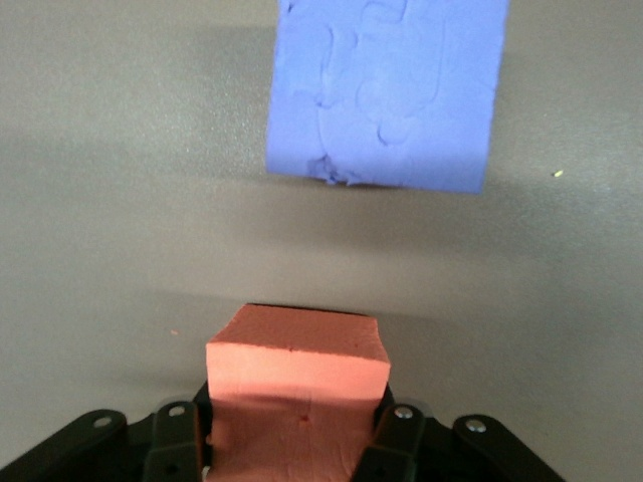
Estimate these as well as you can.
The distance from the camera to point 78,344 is 7in.
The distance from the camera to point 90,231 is 7in.
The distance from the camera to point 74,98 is 6in.
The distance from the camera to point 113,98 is 6in.
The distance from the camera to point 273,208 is 7in.
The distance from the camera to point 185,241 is 7in.
